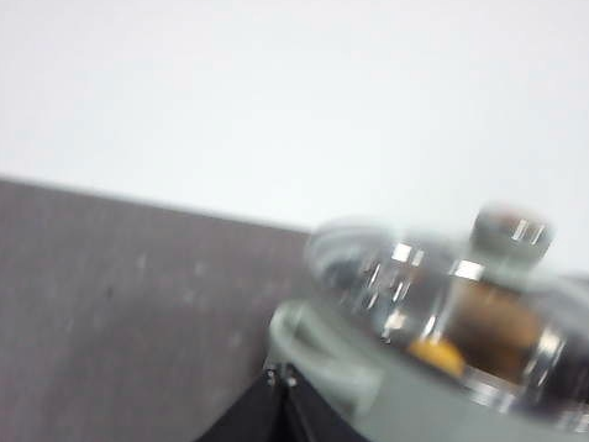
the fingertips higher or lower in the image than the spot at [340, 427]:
higher
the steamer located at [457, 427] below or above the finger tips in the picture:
below
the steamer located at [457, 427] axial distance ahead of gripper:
109 millimeters
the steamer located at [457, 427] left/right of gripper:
right
